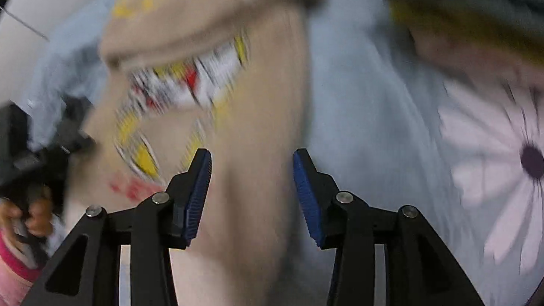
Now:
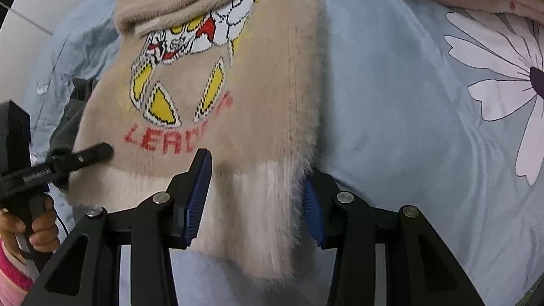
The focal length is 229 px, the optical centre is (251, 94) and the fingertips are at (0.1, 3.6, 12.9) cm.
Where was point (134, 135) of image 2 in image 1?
[119, 183]
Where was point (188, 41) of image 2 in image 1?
[171, 90]
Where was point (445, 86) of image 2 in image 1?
[427, 173]
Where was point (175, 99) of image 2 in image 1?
[158, 154]
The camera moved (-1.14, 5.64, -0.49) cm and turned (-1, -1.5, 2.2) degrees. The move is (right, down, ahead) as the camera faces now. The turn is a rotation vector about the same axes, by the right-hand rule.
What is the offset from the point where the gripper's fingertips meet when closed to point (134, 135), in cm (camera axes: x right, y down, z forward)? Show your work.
In image 1: (119, 183)
Lens distortion: too large to triangulate
Estimated depth ≈ 20.8 cm
Right of the camera ≈ -11.8 cm
Down from the camera ≈ 4.2 cm
From the fingertips = (right, down, depth) - fingertips = (-11.8, 4.2, 20.8) - (0.1, 3.6, 12.9) = (-11.9, 0.6, 7.9) cm
Is that point where the fingertips would close? no
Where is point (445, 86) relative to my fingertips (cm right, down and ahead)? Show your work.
In image 1: (427, 173)
Lens distortion: too large to triangulate
Estimated depth ≈ 12.3 cm
Right of the camera ≈ 14.3 cm
Down from the camera ≈ -0.6 cm
From the fingertips = (right, down, depth) - fingertips = (14.3, -0.6, 12.3) - (0.1, 3.6, 12.9) = (14.2, -4.2, -0.6) cm
Is that point where the fingertips would close? no
